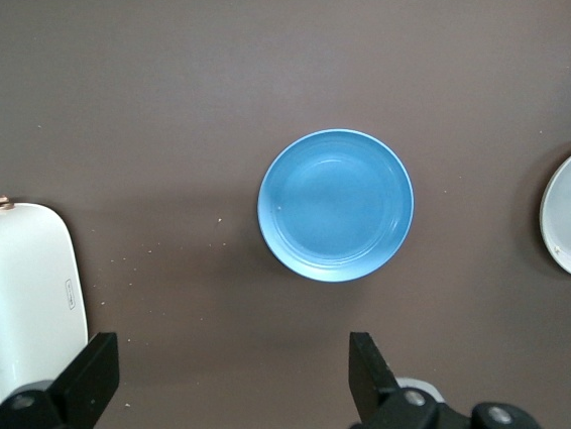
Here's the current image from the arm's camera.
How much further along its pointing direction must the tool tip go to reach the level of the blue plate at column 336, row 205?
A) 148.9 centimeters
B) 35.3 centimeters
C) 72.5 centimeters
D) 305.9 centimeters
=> B) 35.3 centimeters
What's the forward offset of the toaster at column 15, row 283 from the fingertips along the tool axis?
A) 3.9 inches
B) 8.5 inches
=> B) 8.5 inches
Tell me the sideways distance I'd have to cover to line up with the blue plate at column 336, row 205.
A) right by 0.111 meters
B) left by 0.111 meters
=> A) right by 0.111 meters
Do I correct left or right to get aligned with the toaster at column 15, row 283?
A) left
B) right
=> A) left
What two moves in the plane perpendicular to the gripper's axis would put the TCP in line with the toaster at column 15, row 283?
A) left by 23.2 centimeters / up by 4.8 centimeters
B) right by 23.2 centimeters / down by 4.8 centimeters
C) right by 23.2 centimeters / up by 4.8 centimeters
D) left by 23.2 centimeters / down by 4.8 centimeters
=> D) left by 23.2 centimeters / down by 4.8 centimeters
